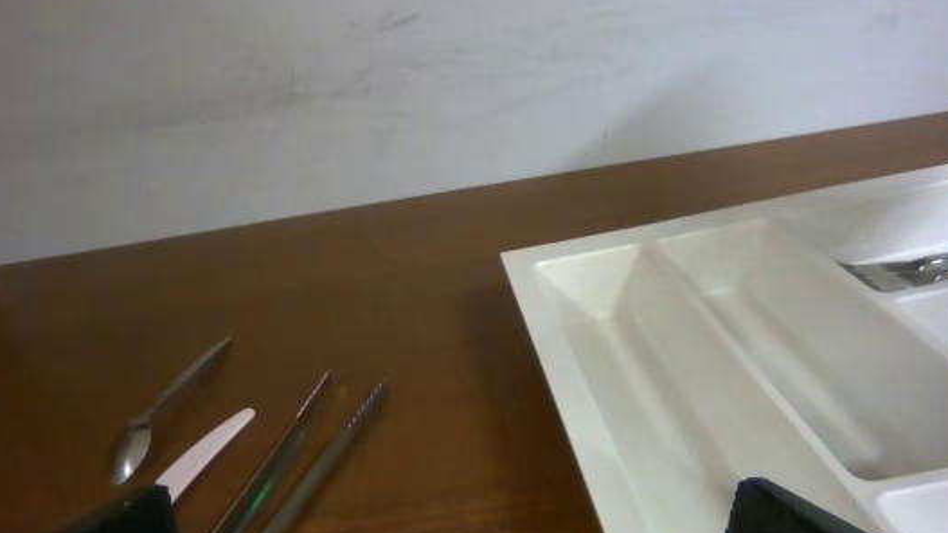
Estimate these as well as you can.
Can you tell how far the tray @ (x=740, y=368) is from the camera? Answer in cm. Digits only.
28.4
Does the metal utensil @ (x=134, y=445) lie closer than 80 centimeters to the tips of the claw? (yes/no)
Yes
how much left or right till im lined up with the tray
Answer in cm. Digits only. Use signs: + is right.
13.8
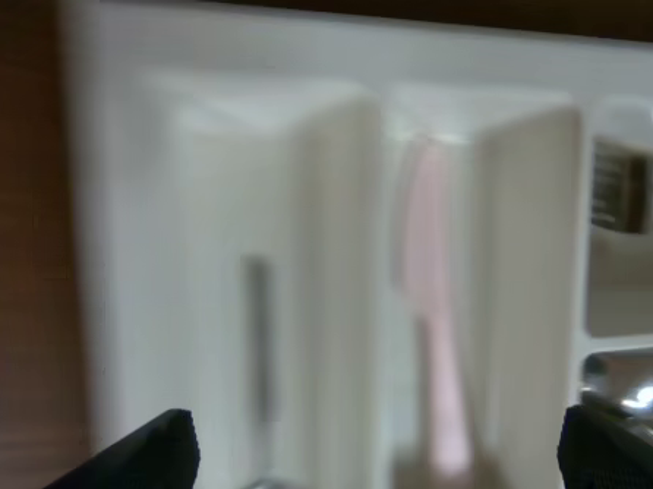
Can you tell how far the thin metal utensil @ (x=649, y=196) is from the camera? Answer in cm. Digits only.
23.7
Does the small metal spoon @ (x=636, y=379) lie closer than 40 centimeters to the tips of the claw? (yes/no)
Yes
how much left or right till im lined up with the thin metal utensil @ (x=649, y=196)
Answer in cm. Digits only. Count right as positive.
13.4
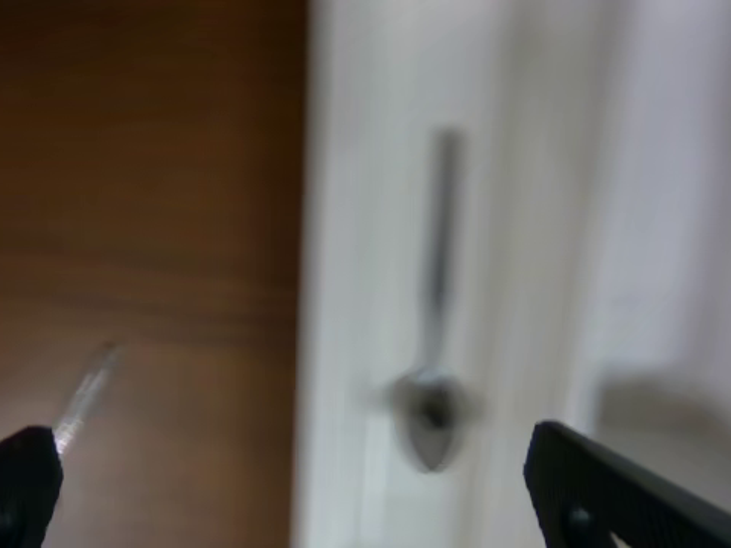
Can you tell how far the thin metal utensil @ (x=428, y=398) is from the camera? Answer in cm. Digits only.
22.4
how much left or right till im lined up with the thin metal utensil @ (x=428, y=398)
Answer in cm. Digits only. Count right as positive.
6.0
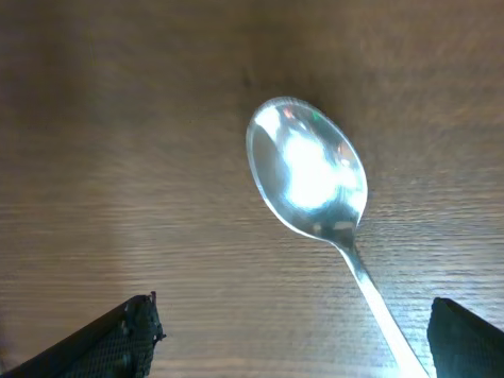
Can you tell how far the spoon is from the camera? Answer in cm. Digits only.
14.0
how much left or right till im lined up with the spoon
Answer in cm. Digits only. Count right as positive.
0.6
